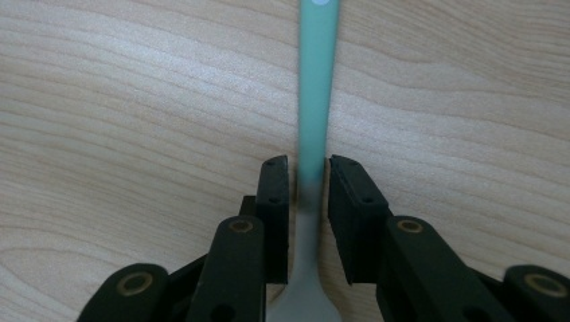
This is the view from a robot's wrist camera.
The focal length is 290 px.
Tell me the distance from the viewpoint to the point at (x=199, y=113).

11.5 cm

Give a pixel on the pale green utensil, and its distance along the optical axis in cm.

(x=316, y=101), 10.9 cm

Check whether the distance from the camera to the point at (x=403, y=242) is below 15 cm.

yes

